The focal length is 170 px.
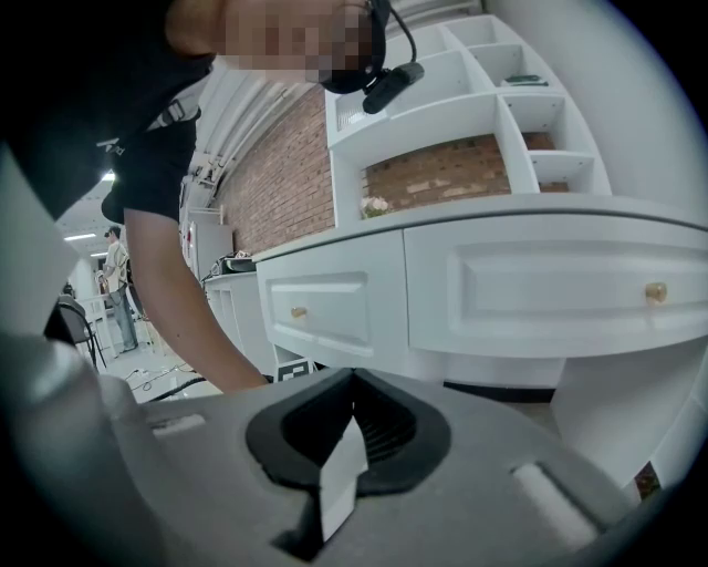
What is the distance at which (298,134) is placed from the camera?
121.0 centimetres

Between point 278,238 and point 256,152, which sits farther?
point 256,152

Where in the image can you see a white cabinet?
(531, 289)

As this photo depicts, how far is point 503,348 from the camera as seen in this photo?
0.441 feet

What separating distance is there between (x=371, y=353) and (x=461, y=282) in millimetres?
163

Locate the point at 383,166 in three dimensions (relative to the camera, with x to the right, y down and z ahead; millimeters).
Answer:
(155, -670, 851)

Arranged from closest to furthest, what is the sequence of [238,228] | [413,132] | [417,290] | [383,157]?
[417,290] < [413,132] < [383,157] < [238,228]

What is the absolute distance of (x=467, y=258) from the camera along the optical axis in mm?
152

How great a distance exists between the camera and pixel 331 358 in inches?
11.40

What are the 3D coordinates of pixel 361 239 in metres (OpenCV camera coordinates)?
(0.006, -0.058, 0.224)

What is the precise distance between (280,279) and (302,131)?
1631 millimetres

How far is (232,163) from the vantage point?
2.037 m

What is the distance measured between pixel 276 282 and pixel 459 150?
3.260 feet

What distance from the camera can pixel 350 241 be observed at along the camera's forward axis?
0.235 m

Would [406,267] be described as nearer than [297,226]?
Yes

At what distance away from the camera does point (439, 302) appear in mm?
175

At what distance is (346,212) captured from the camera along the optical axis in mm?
751

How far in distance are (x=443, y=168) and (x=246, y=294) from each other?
1.305 meters
